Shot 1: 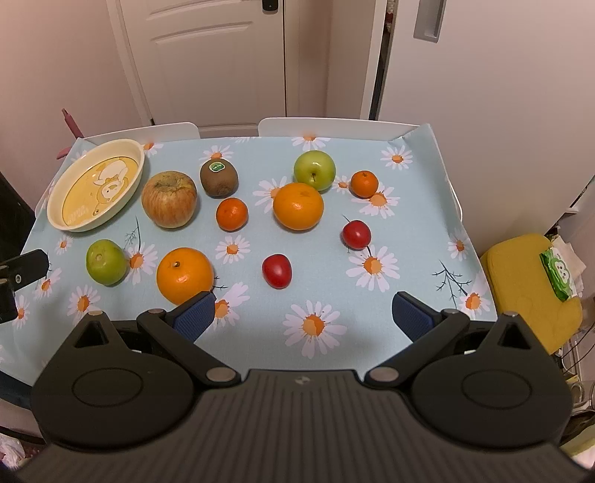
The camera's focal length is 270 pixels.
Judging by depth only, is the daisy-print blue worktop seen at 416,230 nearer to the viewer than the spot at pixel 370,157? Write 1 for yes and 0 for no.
1
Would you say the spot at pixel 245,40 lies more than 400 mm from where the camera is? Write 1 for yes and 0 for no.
1
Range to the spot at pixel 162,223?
About 306 mm.
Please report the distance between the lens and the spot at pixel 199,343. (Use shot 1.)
About 252 mm.
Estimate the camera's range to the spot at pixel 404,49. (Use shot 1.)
About 370 mm.
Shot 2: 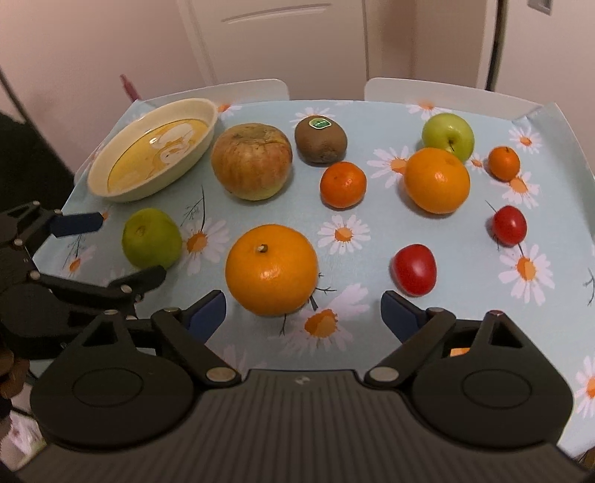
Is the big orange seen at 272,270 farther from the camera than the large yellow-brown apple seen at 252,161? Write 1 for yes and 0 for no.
0
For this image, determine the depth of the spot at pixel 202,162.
About 313 mm.
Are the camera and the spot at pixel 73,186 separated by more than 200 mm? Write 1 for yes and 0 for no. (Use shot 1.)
1
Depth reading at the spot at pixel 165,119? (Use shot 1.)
About 1336 mm.
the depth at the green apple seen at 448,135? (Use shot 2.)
About 221 mm.
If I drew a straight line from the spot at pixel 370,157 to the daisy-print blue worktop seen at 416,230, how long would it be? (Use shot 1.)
About 147 mm.
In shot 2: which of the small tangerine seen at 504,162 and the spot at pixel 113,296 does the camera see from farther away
The small tangerine seen at 504,162.
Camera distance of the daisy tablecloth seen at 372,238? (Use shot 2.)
About 216 mm.
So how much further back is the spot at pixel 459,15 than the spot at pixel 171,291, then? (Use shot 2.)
About 120 mm.
